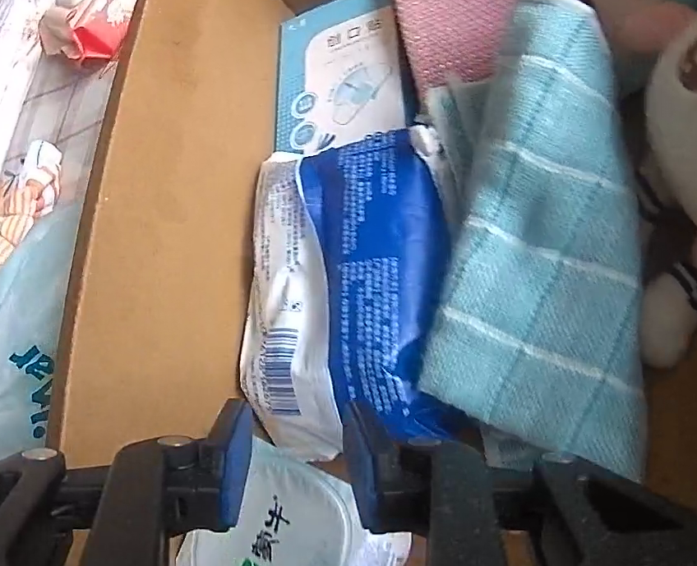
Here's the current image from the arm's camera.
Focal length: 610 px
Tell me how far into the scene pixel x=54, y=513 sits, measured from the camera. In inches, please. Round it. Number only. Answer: 3
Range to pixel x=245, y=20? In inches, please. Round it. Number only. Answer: 12
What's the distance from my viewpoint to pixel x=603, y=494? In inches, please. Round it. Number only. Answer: 3
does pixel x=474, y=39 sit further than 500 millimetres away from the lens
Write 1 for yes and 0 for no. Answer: 0
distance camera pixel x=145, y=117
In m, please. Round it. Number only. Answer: 0.23
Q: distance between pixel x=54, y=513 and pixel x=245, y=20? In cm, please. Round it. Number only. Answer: 29
